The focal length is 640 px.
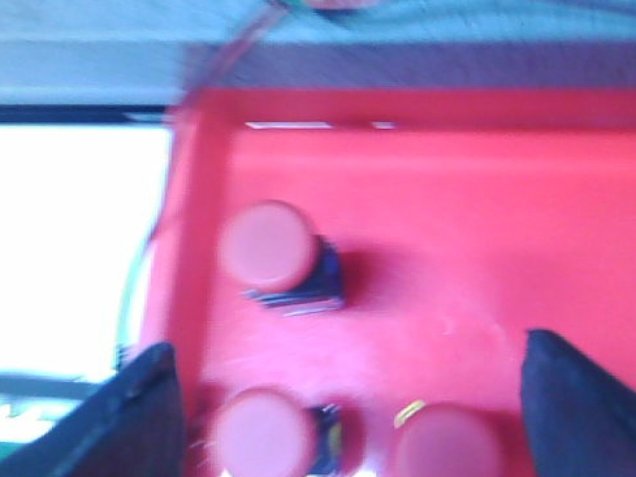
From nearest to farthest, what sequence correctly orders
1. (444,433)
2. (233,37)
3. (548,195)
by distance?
1. (444,433)
2. (233,37)
3. (548,195)

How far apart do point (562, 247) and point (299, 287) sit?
0.130 m

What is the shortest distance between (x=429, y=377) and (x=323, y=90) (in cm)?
14.2

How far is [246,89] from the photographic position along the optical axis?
0.984 feet

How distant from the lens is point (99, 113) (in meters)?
0.367

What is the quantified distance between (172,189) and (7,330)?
0.385 ft

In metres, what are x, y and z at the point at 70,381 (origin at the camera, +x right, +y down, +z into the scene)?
(-0.122, 0.071, 0.330)

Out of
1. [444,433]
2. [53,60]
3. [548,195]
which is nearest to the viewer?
[444,433]

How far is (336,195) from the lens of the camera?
0.329 m

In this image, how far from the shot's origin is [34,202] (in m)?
0.361

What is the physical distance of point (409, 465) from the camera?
21.8cm

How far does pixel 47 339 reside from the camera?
33.8cm

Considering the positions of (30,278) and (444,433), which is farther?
(30,278)

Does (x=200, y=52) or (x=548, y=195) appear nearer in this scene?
(x=200, y=52)

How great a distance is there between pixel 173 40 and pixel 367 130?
0.376ft

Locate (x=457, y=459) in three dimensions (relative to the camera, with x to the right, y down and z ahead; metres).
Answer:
(0.046, 0.073, 0.215)

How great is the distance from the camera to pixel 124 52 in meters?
0.276

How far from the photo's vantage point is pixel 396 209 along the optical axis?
1.056ft

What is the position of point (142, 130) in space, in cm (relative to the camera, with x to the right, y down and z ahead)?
(-9.8, -6.1, 36.3)

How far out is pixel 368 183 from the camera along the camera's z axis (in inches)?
12.91

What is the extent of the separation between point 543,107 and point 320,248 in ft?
0.418

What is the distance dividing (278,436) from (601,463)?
15.4 cm

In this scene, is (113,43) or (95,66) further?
(95,66)
